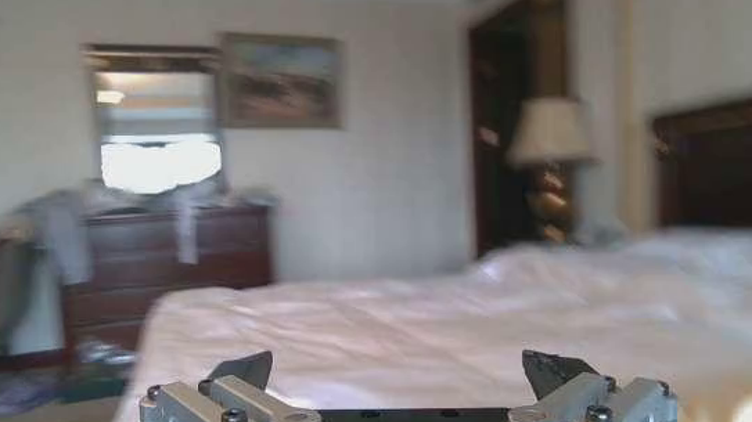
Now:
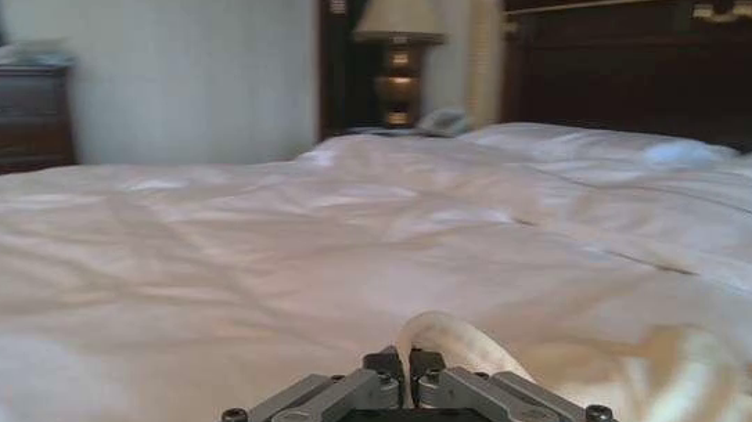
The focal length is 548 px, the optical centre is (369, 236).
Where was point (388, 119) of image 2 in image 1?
[542, 232]
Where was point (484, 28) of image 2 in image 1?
[633, 147]
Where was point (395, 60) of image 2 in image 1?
[547, 179]
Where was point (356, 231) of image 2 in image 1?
[537, 326]
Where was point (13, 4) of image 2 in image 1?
[236, 162]
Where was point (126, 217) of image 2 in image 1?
[353, 318]
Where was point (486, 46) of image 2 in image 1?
[637, 163]
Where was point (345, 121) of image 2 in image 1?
[499, 234]
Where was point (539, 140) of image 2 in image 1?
[700, 247]
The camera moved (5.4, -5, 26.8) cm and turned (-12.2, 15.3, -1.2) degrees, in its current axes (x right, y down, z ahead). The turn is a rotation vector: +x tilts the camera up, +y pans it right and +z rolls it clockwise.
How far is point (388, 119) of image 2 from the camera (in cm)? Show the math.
Match in image 1: (542, 232)
Lens distortion: small
Without the rotation = (542, 232) rotated by (12.2, -15.3, 1.2) degrees = (393, 118)
Disparity in x = 393 − 388 = 5 px, too small to triangulate
Depth by eye ≈ 269.3 cm
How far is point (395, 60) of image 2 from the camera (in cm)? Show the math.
Match in image 1: (547, 179)
Lens distortion: small
Without the rotation = (547, 179) rotated by (12.2, -15.3, 1.2) degrees = (401, 64)
Disparity in x = 401 − 395 = 6 px, too small to triangulate
Depth by eye ≈ 259.6 cm
